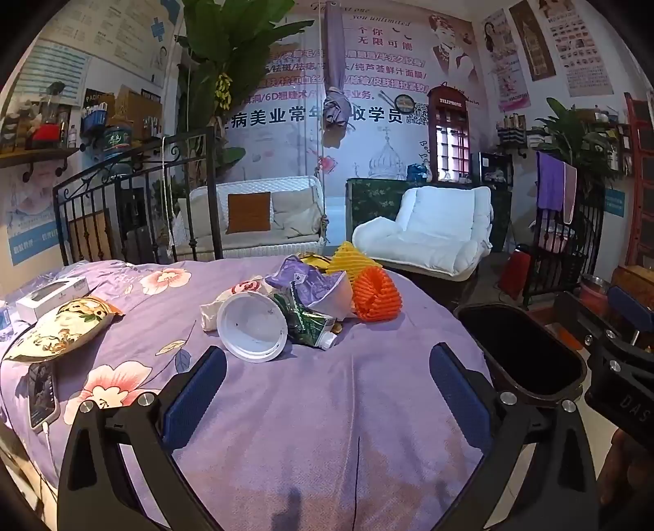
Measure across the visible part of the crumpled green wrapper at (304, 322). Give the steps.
Actual span ≈ 10.7 cm
Opposite edges: (273, 294), (331, 345)
Span in pixels = √((331 - 273)² + (345 - 294)²) = 77 px
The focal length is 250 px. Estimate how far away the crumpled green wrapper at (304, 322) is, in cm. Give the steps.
Depth = focal length × actual span / span in pixels = 250 × 10.7 / 77 = 34.7 cm
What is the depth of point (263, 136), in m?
2.39
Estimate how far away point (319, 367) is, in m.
0.28
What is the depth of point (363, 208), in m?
2.32
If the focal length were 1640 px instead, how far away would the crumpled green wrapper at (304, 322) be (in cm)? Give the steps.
Depth = focal length × actual span / span in pixels = 1640 × 10.7 / 77 = 227.9 cm
